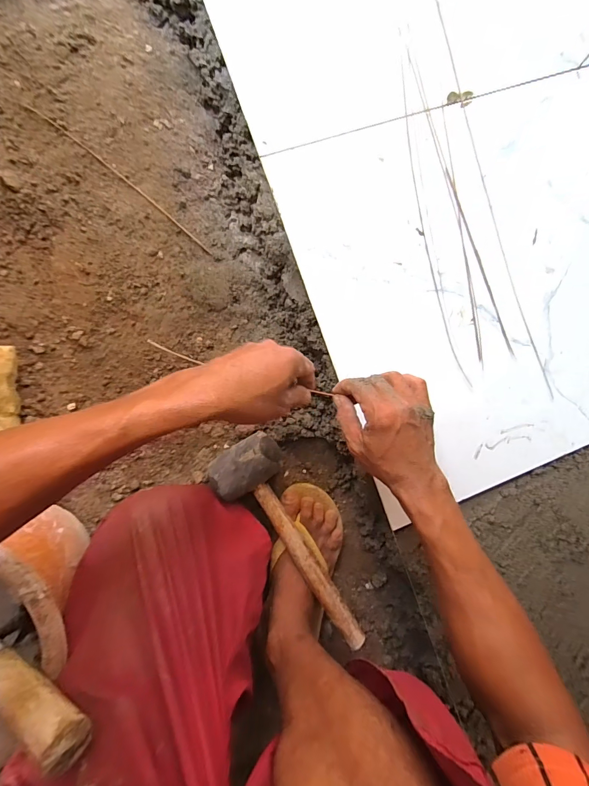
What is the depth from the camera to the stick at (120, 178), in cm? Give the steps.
Edges: (24, 103), (212, 253)
Actual size parallel to the image plane ≈ 30.0 cm
Size in the image = √((212 − 24)² + (253 − 103)²) = 241 px
Focal length ≈ 360 px
Distance from the camera = focal length × actual size / size in the image = 360 × 30.0 / 241 = 44.8 cm
